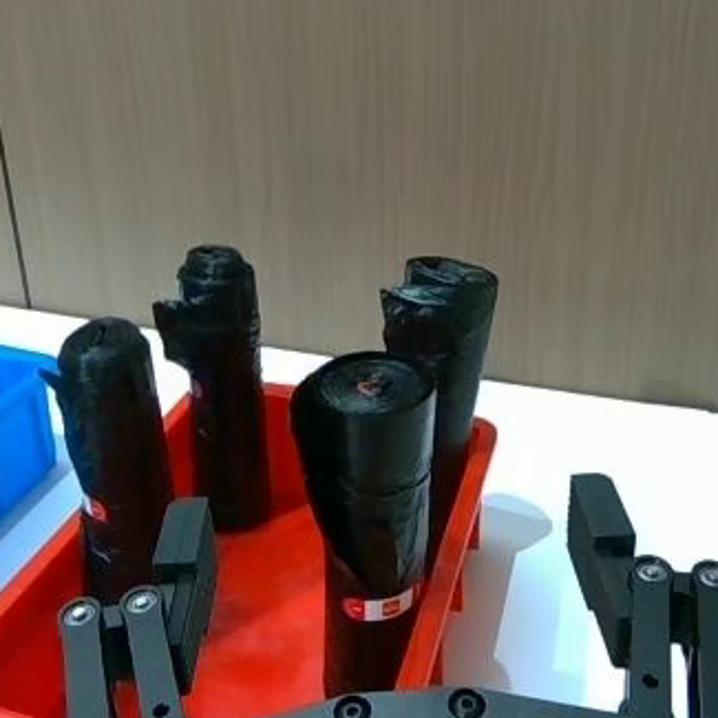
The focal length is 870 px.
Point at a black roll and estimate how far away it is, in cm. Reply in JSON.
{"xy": [210, 328], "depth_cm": 44.2}
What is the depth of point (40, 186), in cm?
71.6
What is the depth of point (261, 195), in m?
0.66
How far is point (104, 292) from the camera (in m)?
0.73
